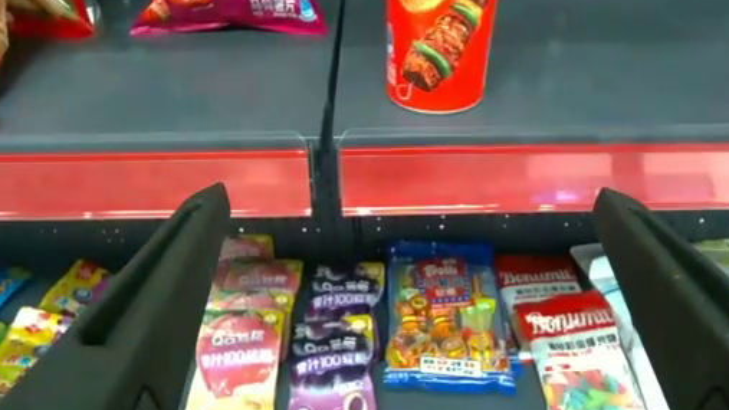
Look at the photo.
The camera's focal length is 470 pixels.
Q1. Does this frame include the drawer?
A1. No.

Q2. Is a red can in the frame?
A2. Yes.

